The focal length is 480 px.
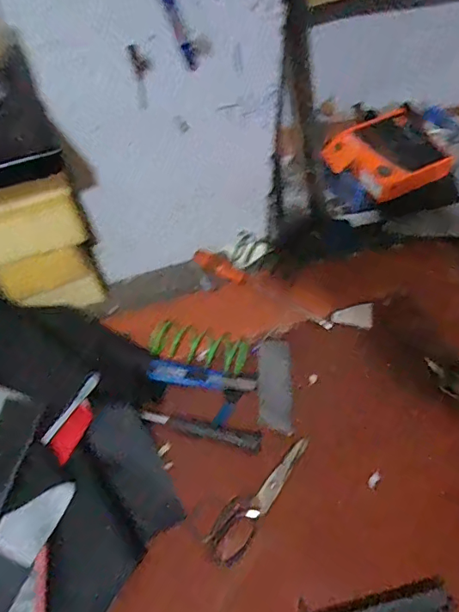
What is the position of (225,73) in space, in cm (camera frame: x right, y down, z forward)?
(-0.5, -30.6, 63.6)

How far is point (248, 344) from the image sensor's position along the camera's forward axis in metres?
0.760

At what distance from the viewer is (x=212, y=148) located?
0.735 metres

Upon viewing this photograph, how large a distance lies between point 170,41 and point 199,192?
24.5cm

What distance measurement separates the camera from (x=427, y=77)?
1.057m

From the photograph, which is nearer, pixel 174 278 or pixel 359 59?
pixel 174 278

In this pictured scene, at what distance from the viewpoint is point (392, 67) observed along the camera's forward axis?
104.1 centimetres

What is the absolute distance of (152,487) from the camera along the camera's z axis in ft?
2.109

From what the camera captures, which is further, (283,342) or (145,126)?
(283,342)

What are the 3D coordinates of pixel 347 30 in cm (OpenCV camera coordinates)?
(23.5, -54.7, 96.0)

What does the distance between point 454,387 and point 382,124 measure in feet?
1.615

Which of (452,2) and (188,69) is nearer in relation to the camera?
(188,69)

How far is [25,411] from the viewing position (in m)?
0.648

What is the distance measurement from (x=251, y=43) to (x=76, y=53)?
0.737 feet

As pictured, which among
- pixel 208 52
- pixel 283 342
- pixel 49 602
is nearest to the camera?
pixel 49 602

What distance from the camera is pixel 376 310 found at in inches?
30.87

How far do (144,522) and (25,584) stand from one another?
0.148 m

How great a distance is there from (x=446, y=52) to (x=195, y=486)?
957 millimetres

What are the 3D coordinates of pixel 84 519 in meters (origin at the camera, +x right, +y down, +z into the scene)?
(-0.181, 0.266, 0.603)

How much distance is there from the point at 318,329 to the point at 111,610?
0.485m

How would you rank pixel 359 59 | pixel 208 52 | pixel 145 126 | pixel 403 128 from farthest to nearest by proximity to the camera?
pixel 359 59 → pixel 403 128 → pixel 145 126 → pixel 208 52

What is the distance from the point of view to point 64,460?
62.7 centimetres

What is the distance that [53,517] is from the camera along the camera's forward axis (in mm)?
594
